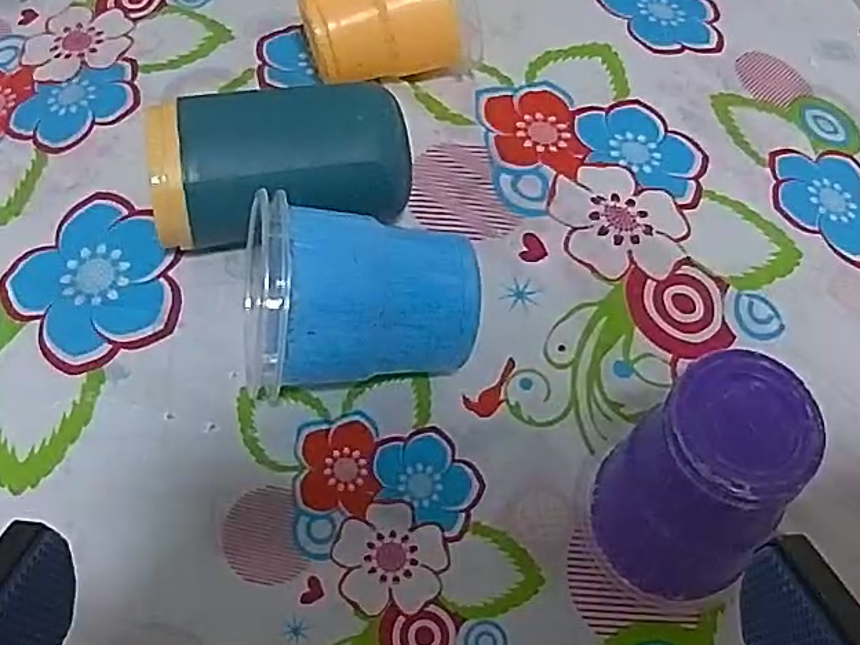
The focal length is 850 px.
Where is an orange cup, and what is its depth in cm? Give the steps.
Pixel: (389, 14)
Edges: (305, 34), (462, 5)
Apparent span = √((462 − 305)² + (34 − 5)²) = 160 px
Real span ≈ 7.9 cm
Distance = focal length × real span / apparent span = 850 × 7.9 / 160 = 42.0 cm
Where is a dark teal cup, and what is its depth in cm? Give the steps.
Pixel: (277, 160)
Edges: (154, 178), (411, 152)
Apparent span = √((411 − 154)² + (178 − 152)²) = 258 px
Real span ≈ 10.7 cm
Distance = focal length × real span / apparent span = 850 × 10.7 / 258 = 35.3 cm
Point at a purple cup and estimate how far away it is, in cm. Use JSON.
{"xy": [702, 474], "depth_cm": 23.4}
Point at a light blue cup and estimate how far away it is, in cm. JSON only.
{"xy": [367, 291], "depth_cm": 29.1}
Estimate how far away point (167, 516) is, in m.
0.296
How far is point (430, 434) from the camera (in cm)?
32.3
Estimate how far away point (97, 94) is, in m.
0.434
